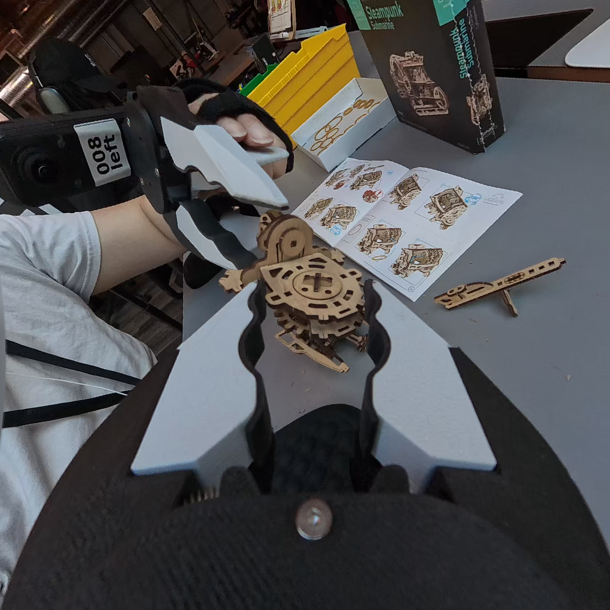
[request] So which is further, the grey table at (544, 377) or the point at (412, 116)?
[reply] point at (412, 116)
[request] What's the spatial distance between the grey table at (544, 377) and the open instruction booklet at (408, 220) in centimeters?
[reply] 20.6
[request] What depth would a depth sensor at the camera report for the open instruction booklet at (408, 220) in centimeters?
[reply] 33.3
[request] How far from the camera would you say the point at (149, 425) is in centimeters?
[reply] 7.2
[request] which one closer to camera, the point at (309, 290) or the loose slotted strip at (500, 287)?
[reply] point at (309, 290)
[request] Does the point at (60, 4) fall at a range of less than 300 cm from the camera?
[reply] No.
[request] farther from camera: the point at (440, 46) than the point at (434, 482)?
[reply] Yes.
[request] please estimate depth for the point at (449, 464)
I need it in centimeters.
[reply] 6.0
